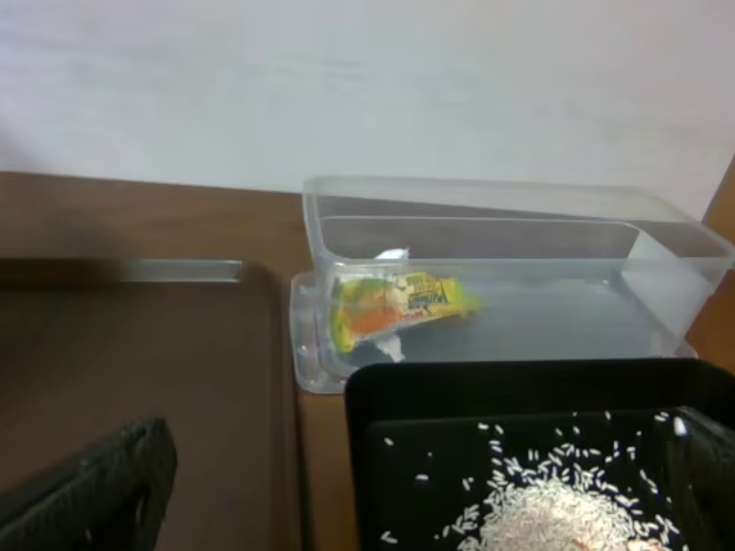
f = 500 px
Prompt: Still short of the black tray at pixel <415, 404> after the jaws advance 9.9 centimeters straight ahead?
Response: yes

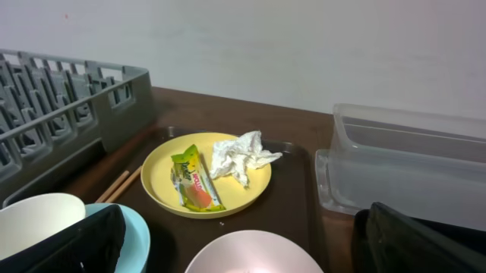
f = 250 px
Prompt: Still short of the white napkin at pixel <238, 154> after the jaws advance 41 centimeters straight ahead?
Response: no

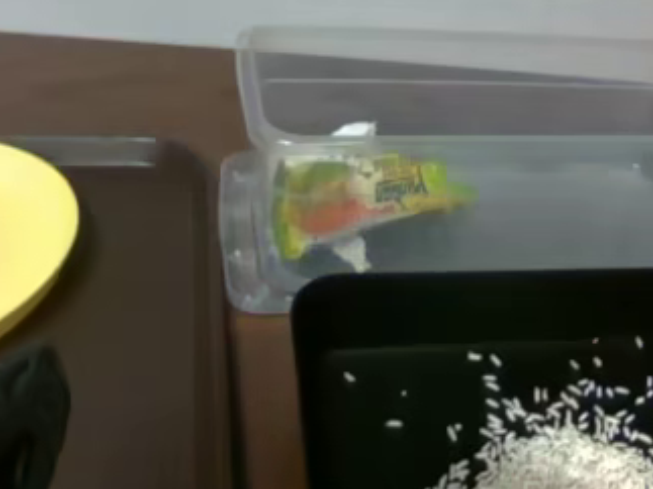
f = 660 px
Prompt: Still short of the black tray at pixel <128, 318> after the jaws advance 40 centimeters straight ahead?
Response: no

